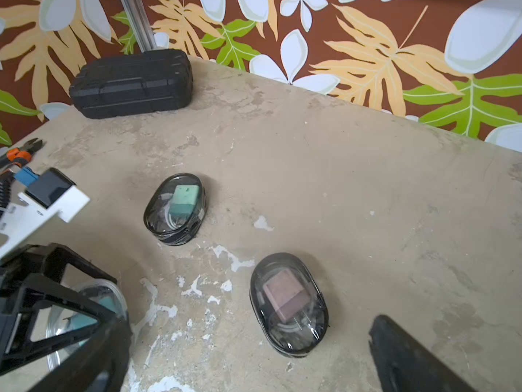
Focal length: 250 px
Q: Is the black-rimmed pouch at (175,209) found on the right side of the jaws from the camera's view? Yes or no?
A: No
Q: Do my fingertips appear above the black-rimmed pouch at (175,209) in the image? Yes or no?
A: No
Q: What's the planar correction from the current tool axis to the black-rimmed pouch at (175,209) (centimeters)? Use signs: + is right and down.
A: [-11.3, 10.0]
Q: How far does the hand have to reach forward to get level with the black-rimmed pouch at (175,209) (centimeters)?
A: 25.5
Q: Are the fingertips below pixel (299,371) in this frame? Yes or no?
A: No
